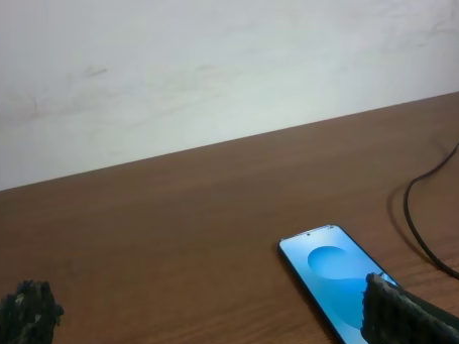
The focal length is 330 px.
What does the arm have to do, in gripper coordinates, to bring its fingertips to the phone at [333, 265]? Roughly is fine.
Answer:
right by 120 mm / down by 142 mm / forward by 181 mm
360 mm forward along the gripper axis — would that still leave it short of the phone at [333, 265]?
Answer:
nope
